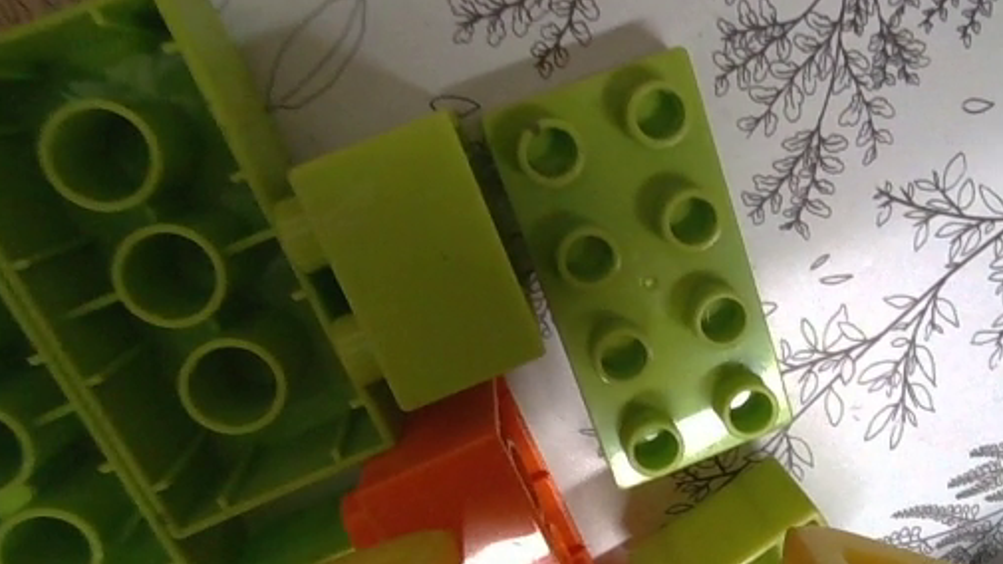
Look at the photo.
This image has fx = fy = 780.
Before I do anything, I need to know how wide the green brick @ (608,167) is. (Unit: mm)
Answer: 30 mm
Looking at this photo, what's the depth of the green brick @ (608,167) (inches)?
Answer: 4.4 in
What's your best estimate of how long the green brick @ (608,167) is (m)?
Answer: 0.061 m
